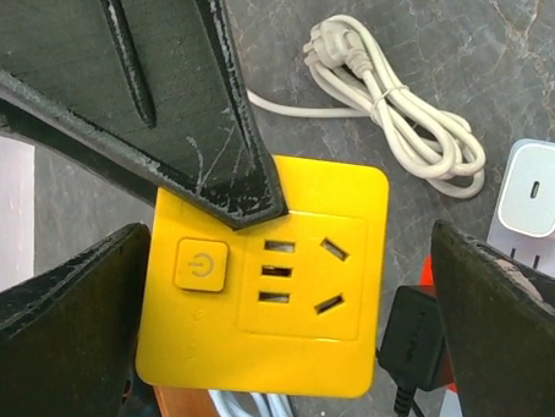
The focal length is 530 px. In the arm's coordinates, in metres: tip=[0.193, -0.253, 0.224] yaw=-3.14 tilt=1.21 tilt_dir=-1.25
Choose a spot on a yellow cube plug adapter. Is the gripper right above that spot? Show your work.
Yellow cube plug adapter: pixel (263, 291)
Spot straight below the gripper: (288, 234)
Gap right in the image ≈ 0.006 m, ignoring height (the point only appears left of the landing spot because of the viewpoint)
Gap up in the image ≈ -0.016 m
Image right, in the arm's axes = (cos(yaw), sin(yaw)) = (cos(-3.14), sin(-3.14)) = (-1.000, -0.002)
Image up, in the arm's axes = (-sin(yaw), cos(yaw)) = (0.002, -1.000)
Move = gap right × image right + gap up × image up = 0.006 × (-1.000, -0.002) + (-0.016) × (0.002, -1.000) = (-0.006, 0.016) m
New position = tip + move = (0.193, -0.253) + (-0.006, 0.016) = (0.187, -0.237) m
Distance to move = √((-0.006)² + 0.016²) = 0.017 m
Lined up (within 0.02 m)? 0.017 < 0.02, so yes
